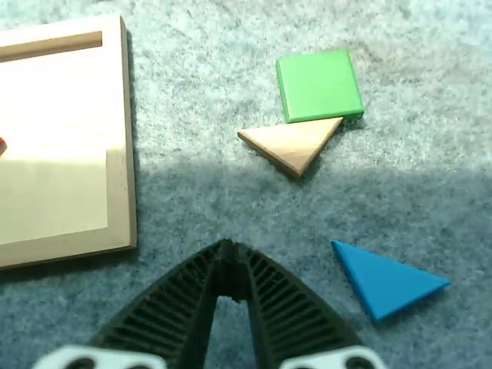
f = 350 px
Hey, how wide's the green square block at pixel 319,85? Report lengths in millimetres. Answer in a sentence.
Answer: The physical width of the green square block at pixel 319,85 comes out to 35 millimetres.
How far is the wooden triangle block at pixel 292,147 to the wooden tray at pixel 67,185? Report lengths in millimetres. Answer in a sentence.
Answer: The estimated distance from the wooden tray at pixel 67,185 to the wooden triangle block at pixel 292,147 is 104 millimetres.
